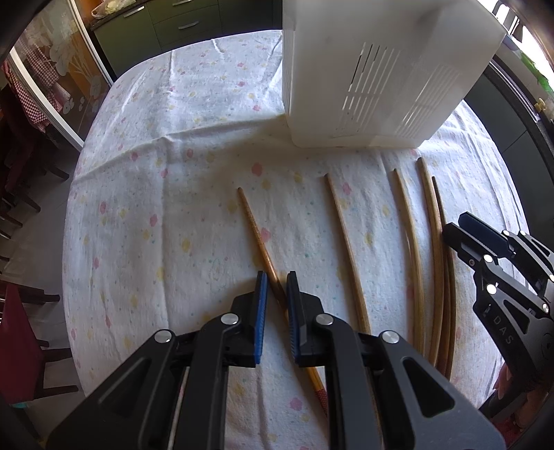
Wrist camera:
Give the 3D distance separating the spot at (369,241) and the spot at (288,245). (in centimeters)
5.6cm

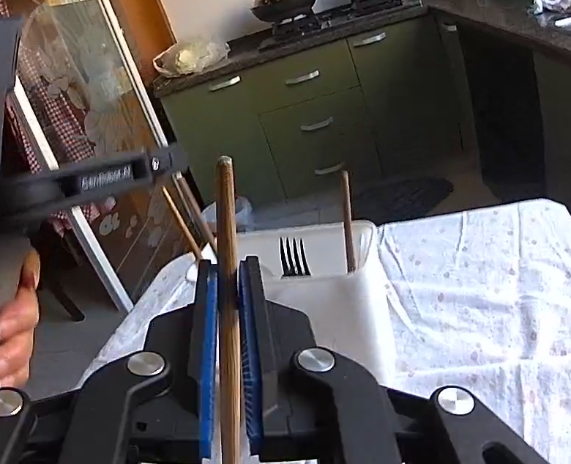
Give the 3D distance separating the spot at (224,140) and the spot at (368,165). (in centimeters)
67.7cm

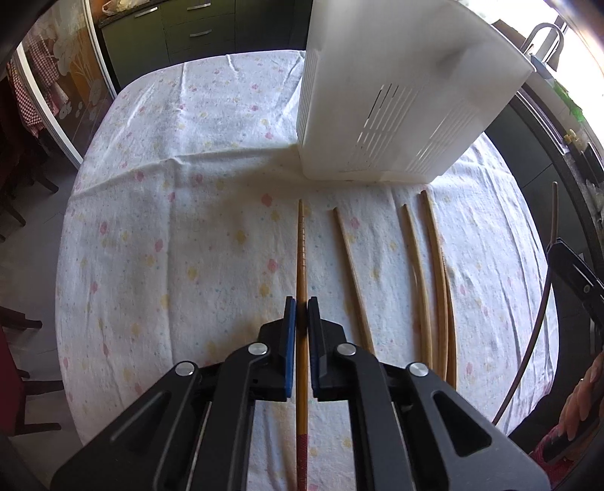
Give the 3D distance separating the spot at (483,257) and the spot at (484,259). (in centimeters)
0.3cm

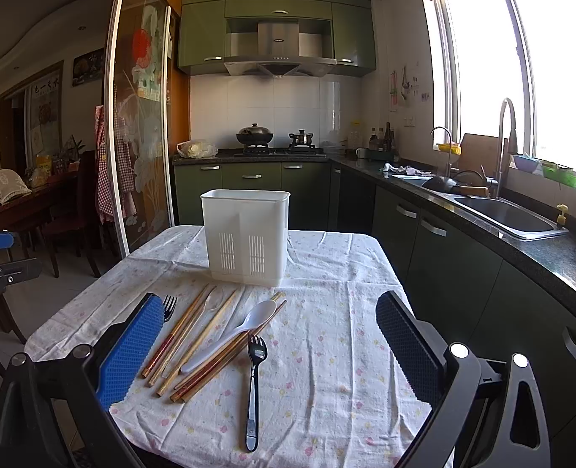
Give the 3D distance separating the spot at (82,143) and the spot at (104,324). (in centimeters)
303.0cm

